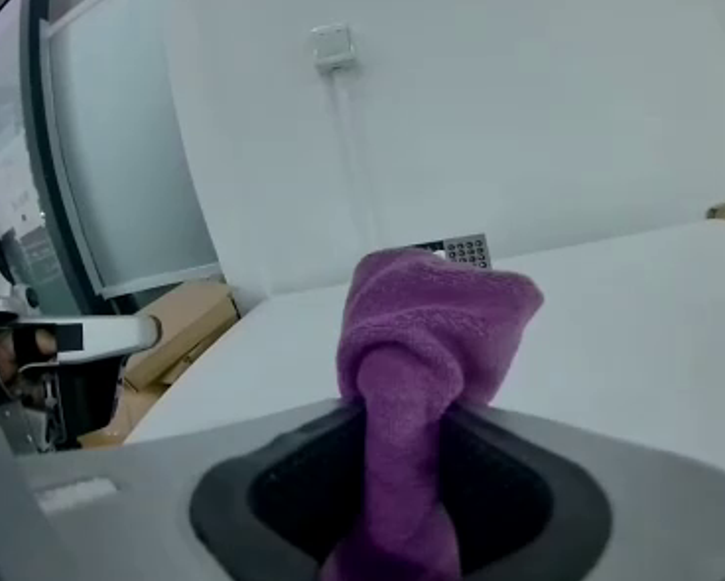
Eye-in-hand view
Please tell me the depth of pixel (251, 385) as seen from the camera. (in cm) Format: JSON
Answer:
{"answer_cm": 41.9}
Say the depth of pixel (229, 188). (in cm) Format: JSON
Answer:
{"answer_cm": 62.3}
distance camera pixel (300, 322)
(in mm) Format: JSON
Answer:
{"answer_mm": 564}
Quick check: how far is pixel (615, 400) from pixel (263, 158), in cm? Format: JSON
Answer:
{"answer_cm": 72.4}
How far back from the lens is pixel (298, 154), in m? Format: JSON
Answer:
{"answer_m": 0.606}
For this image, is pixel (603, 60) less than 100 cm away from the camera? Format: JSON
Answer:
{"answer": true}
